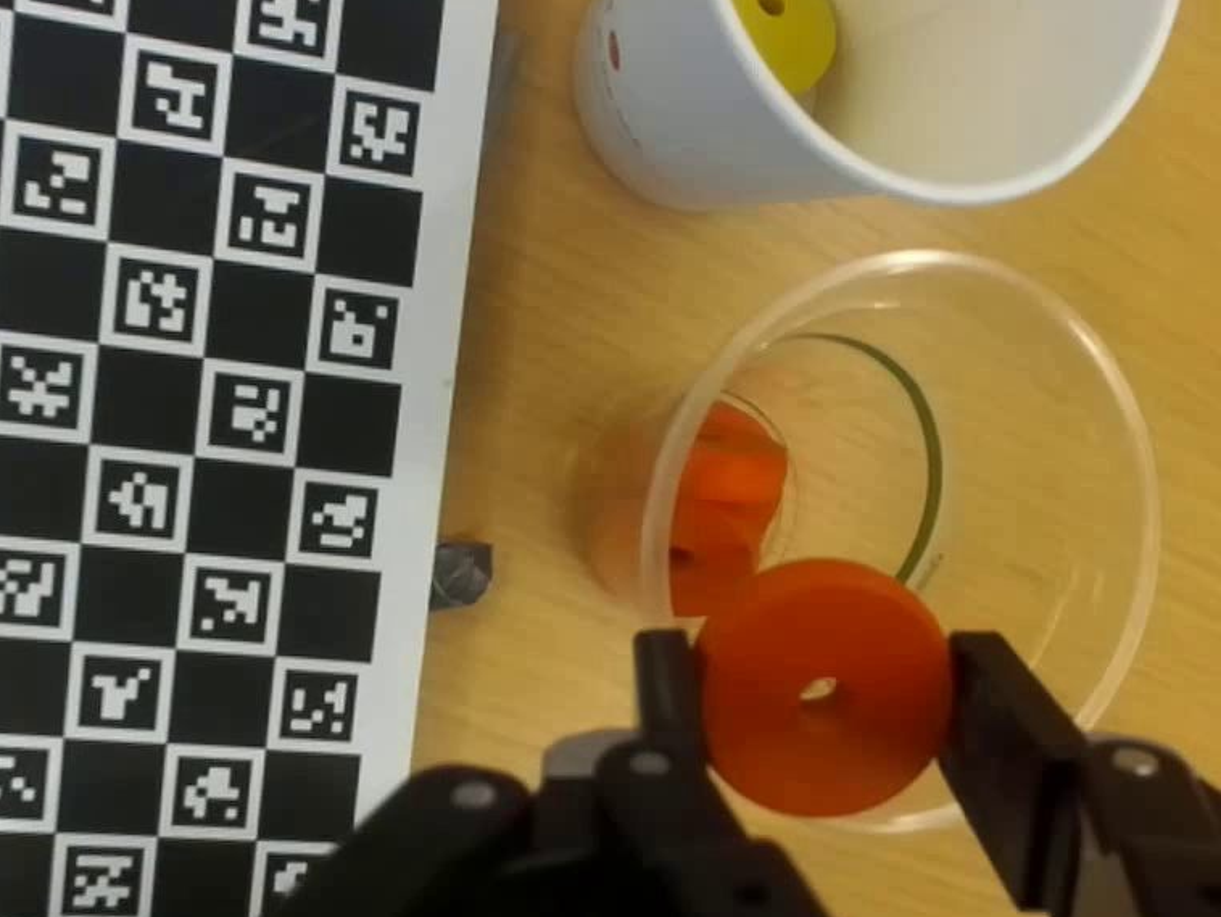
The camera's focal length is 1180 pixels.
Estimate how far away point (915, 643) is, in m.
0.156
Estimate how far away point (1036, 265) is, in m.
0.306
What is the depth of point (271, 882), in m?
0.250
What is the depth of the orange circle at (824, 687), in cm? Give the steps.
True span ≈ 3.5 cm
Edges: (824, 560), (824, 817)
Apparent span = 817 - 560 = 257 px
Depth = focal length × true span / apparent span = 1180 × 3.5 / 257 = 16.1 cm
